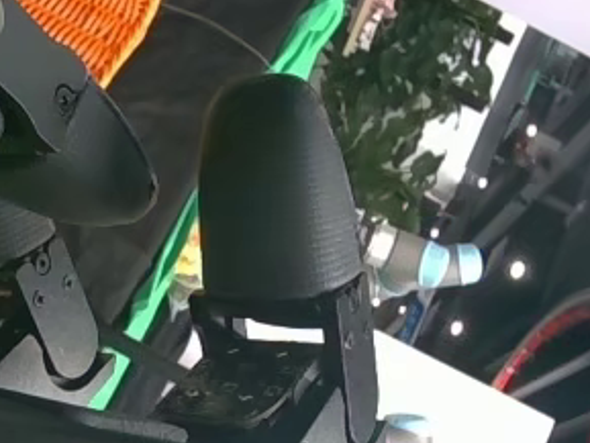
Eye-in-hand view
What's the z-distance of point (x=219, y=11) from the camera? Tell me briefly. Roughly 1.2 metres from the viewpoint.
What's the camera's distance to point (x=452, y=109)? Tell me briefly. Somewhere near 4.6 metres.
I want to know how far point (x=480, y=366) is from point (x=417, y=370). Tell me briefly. 4.4 metres
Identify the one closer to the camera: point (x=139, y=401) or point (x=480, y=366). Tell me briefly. Point (x=139, y=401), by the look of it.
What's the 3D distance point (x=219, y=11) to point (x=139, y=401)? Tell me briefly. 0.6 metres or so.
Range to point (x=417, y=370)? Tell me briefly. Roughly 2.1 metres.
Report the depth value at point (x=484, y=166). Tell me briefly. I'd say 6.2 metres.
